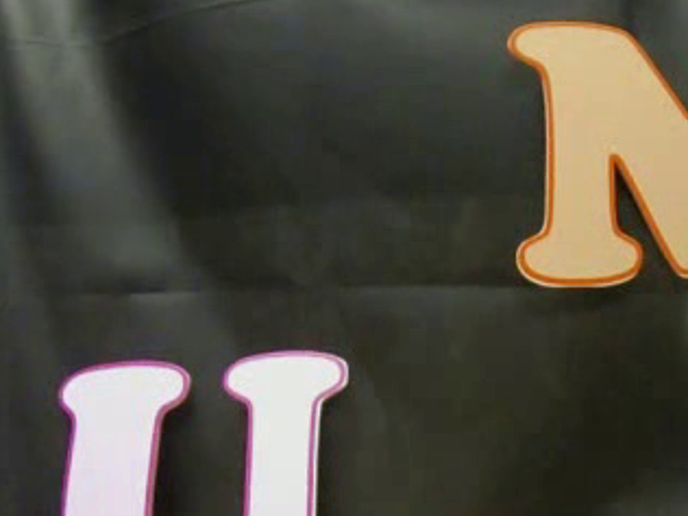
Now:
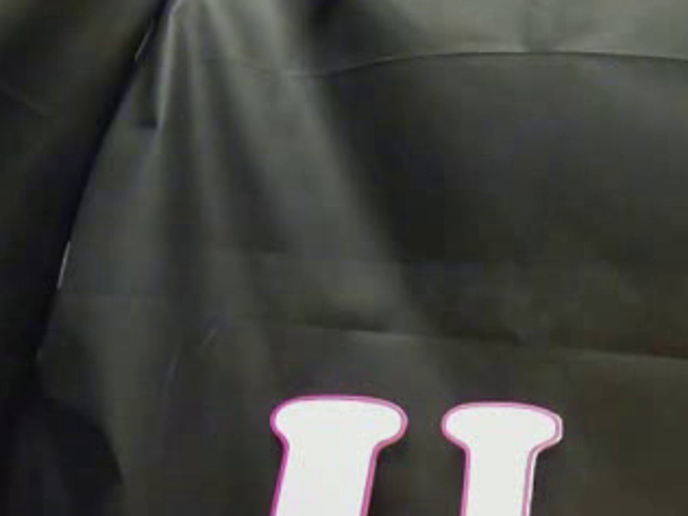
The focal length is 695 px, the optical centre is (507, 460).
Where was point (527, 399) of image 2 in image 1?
[310, 345]
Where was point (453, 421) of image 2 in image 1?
[236, 376]
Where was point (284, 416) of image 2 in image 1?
[71, 390]
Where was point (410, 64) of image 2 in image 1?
[183, 18]
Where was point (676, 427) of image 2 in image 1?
[465, 362]
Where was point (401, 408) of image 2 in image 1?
[183, 368]
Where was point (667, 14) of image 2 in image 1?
out of view
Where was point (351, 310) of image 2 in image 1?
[131, 273]
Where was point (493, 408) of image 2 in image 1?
[275, 358]
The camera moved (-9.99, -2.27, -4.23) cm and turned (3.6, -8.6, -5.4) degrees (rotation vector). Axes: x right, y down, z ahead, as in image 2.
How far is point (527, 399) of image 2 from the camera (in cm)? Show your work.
Same point in image 1: (310, 345)
Lens distortion: too large to triangulate
Estimated depth ≈ 68.0 cm
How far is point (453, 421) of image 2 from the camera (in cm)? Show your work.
Same point in image 1: (236, 376)
Lens distortion: too large to triangulate
Estimated depth ≈ 69.0 cm
